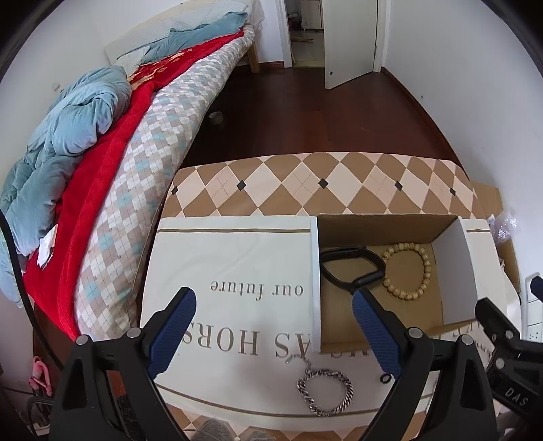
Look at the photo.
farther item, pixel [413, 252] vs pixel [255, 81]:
pixel [255, 81]
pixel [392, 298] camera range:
8.1 in
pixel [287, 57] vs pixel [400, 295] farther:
pixel [287, 57]
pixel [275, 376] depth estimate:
7.3 in
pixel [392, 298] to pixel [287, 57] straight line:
81.3 in
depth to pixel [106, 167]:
12.8 in
